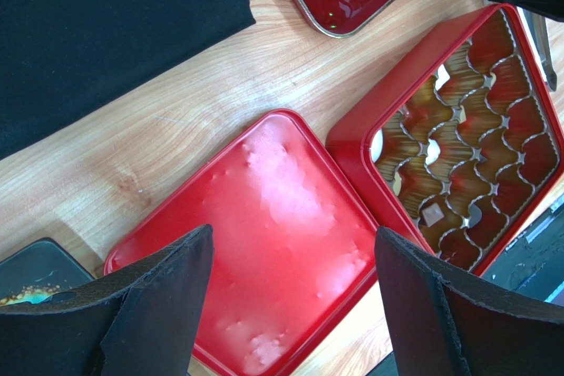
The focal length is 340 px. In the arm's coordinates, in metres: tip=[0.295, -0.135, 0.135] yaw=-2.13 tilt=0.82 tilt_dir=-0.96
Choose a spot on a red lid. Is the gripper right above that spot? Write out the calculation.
Red lid: at (272, 194)
Where the gripper would land: (231, 196)
Error right in the picture ≈ 0.033 m
Error up in the picture ≈ 0.000 m
Picture right, in the arm's axes = (cos(yaw), sin(yaw)) = (cos(-2.13), sin(-2.13)) = (-0.531, -0.848)
Picture up, in the arm's axes = (-sin(yaw), cos(yaw)) = (0.848, -0.531)
Move = error right * picture right + error up * picture up = 0.033 * (-0.531, -0.848) + 0.000 * (0.848, -0.531) = (-0.018, -0.028) m
New position = tip + move = (0.295, -0.135) + (-0.018, -0.028) = (0.277, -0.163) m
Distance to move = sqrt((-0.018)^2 + (-0.028)^2) = 0.033 m
Lined up (within 0.02 m)? 0.033 >= 0.02, so no
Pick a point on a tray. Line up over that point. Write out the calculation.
Tray: at (448, 149)
Where the gripper would land: (231, 196)
Error right in the picture ≈ 0.187 m
Error up in the picture ≈ 0.038 m
Picture right, in the arm's axes = (cos(yaw), sin(yaw)) = (cos(-2.13), sin(-2.13)) = (-0.531, -0.848)
Picture up, in the arm's axes = (-sin(yaw), cos(yaw)) = (0.848, -0.531)
Move = error right * picture right + error up * picture up = 0.187 * (-0.531, -0.848) + 0.038 * (0.848, -0.531) = (-0.067, -0.179) m
New position = tip + move = (0.295, -0.135) + (-0.067, -0.179) = (0.228, -0.314) m
Distance to move = sqrt((-0.067)^2 + (-0.179)^2) = 0.191 m
Lined up already (within 0.02 m)? 0.191 >= 0.02, so no
